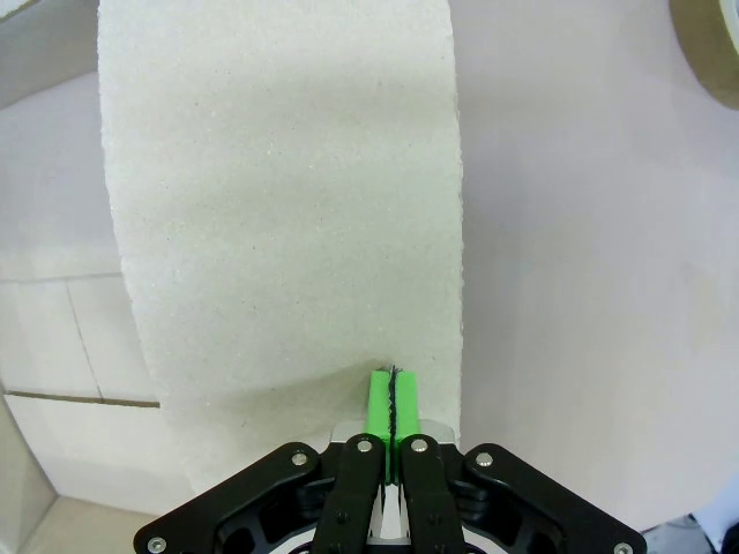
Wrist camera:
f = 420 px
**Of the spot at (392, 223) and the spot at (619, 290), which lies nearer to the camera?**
The spot at (392, 223), I think.

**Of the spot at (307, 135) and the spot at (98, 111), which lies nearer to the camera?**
The spot at (307, 135), I think.

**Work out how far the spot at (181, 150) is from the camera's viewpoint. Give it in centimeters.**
11.3 cm from the camera.

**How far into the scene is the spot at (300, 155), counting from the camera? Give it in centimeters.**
11.9 cm from the camera.

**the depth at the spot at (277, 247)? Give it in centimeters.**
About 12.8 cm from the camera.

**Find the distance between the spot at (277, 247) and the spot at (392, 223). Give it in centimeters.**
approx 3.6 cm

